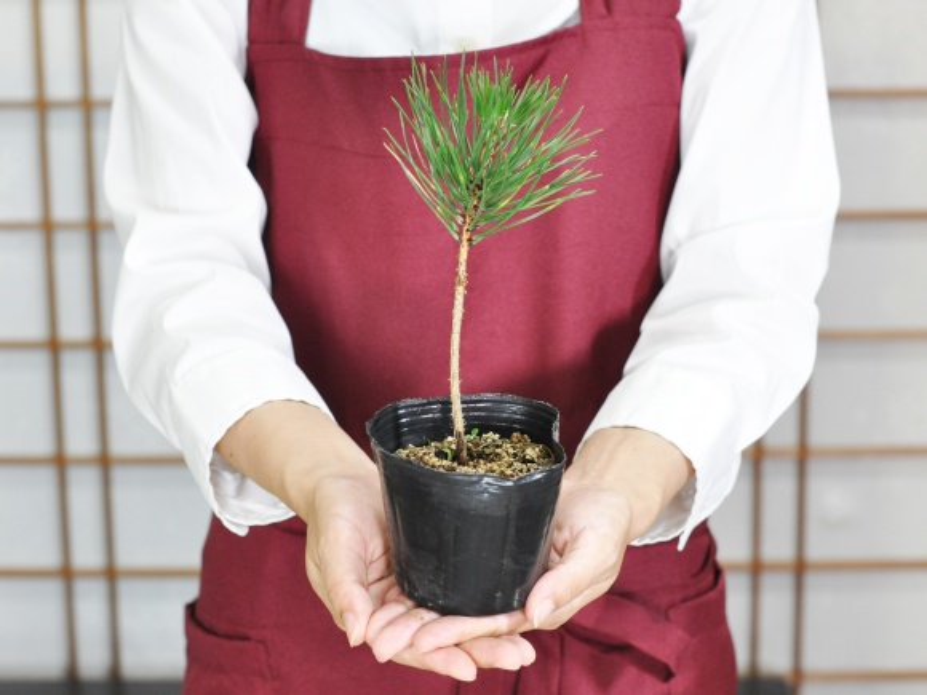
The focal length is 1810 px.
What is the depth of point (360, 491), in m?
0.962
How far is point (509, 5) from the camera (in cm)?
117.2
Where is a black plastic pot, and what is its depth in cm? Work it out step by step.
Pixel: (467, 508)
Opposite edges: (446, 398), (480, 614)
Span in the image = sqrt((480 - 446)^2 + (614 - 398)^2) = 219 px
True span ≈ 10.8 cm
Depth = focal length * true span / span in the image = 1810 * 10.8 / 219 = 89.3 cm
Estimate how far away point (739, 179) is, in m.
1.121
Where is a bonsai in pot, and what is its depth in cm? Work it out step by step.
Pixel: (478, 440)
Opposite edges: (464, 612), (493, 66)
Span in the image = sqrt((493 - 464)^2 + (612 - 66)^2) = 547 px
True span ≈ 27.2 cm
Depth = focal length * true span / span in the image = 1810 * 27.2 / 547 = 90.0 cm
